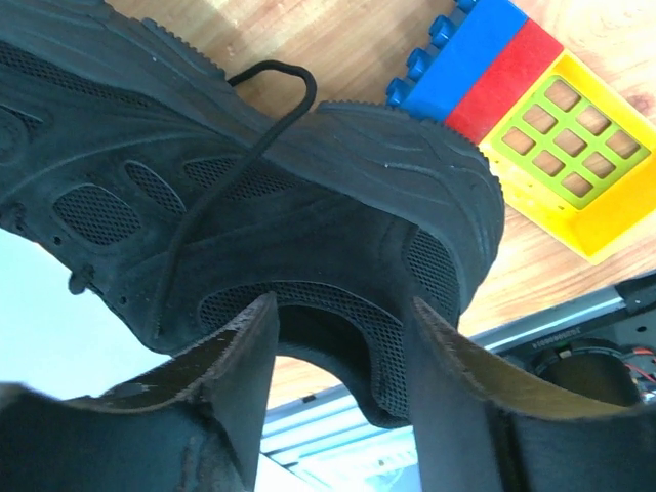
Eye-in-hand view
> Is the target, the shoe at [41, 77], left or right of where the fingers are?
left
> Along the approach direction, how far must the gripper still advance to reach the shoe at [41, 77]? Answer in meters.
0.050
